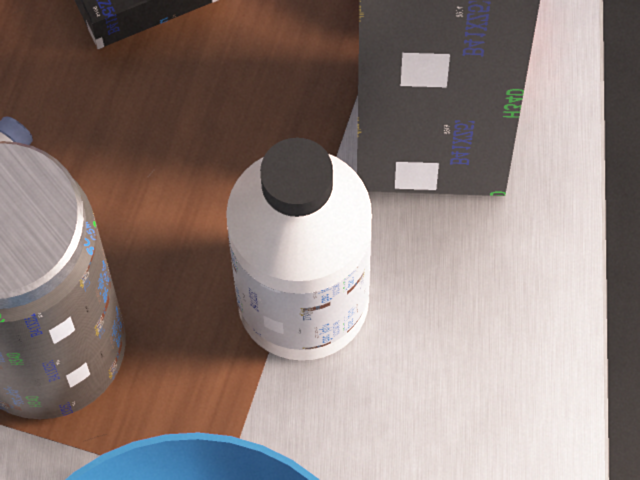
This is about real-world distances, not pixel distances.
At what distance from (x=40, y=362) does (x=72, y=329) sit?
0.082ft

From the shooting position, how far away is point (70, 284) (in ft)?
2.752

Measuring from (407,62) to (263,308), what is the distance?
130 millimetres

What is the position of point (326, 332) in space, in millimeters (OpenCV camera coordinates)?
(3, 42, 939)

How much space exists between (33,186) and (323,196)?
11.8 centimetres

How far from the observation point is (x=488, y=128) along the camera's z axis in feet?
3.054

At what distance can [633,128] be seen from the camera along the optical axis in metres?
1.996

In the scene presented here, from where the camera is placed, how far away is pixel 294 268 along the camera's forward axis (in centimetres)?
87.1

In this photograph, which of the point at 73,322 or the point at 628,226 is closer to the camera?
the point at 73,322

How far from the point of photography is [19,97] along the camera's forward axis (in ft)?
3.356

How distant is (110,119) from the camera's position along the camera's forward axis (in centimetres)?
101.8

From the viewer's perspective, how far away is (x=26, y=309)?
0.834 m

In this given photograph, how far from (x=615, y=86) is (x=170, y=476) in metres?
1.179

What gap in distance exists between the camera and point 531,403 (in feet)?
3.148

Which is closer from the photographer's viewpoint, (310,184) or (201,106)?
(310,184)

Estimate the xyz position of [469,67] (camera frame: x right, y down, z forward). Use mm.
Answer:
(64, -73, 877)

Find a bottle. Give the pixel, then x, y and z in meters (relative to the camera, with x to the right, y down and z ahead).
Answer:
[300,250], at (-0.008, 0.004, 0.866)

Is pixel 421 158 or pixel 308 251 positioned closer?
pixel 308 251
